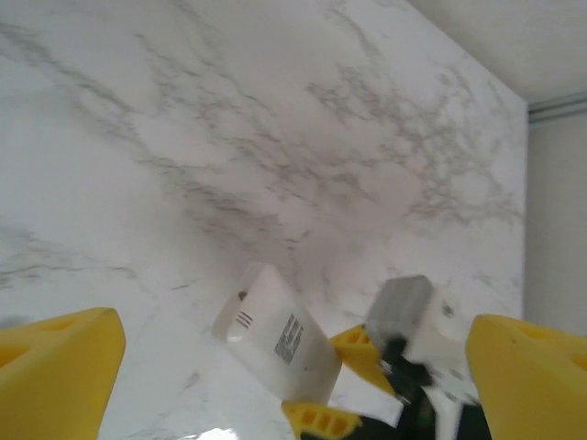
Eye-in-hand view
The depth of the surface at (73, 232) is 9 in.
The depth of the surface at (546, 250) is 27 in.
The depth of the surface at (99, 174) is 9 in.
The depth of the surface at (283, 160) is 13 in.
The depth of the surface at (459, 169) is 21 in.
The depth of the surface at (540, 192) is 28 in.
